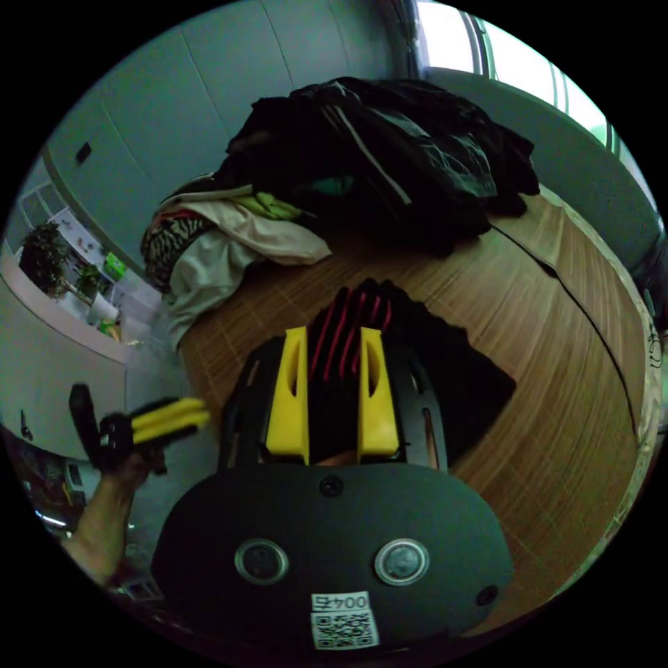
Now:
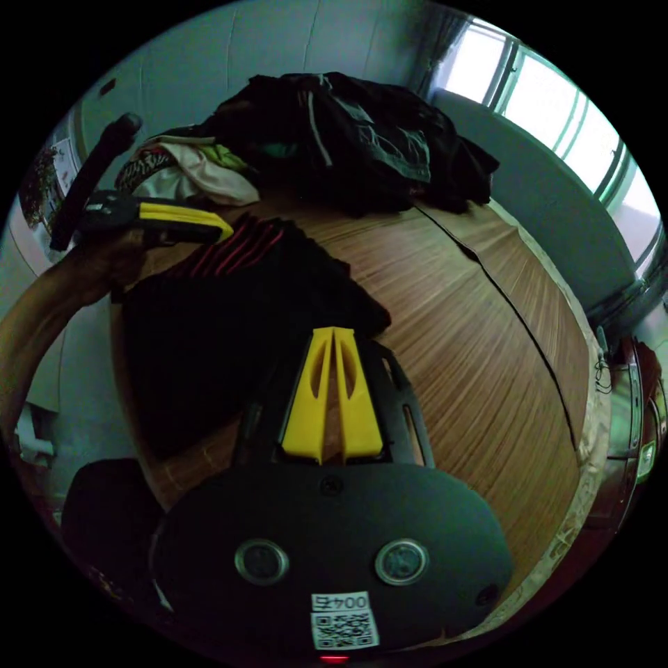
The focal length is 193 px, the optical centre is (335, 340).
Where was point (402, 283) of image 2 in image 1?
[510, 334]
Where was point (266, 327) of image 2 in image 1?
hidden
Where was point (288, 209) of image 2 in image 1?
[370, 260]
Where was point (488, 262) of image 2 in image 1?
[563, 273]
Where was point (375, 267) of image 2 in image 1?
[484, 320]
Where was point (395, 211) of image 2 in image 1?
[475, 236]
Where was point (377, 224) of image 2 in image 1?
[466, 261]
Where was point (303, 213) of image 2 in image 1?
[390, 264]
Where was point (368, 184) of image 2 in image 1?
[451, 217]
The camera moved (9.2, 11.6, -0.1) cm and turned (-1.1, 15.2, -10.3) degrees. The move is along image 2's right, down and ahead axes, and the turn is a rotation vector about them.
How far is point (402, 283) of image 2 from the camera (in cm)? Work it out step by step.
Match in image 1: (510, 334)
Lens distortion: too large to triangulate
Depth by eye: about 28.3 cm
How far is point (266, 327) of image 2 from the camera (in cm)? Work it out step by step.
Match in image 1: hidden, so can't triangulate
Depth by eye: about 20.2 cm
